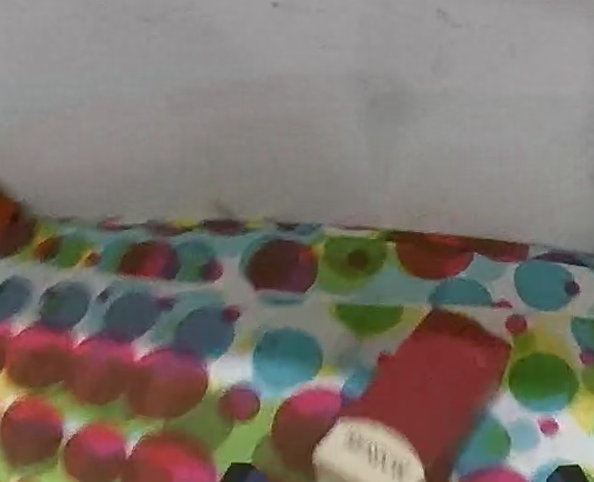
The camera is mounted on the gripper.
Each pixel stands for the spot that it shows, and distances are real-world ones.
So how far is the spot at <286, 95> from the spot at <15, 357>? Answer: about 149mm
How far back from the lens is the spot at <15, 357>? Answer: about 207mm
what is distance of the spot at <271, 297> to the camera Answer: about 212mm
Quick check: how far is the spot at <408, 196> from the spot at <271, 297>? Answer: about 66mm
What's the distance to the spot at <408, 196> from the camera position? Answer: about 216mm
